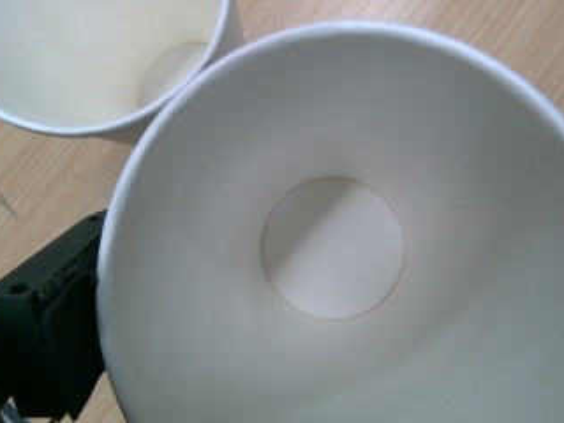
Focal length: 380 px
The spot at column 85, row 50 has a depth from the camera of 14cm.
Judging by eye, the spot at column 41, row 374 is 6cm from the camera.
Measured from the camera, the spot at column 92, row 96 is 14cm away.
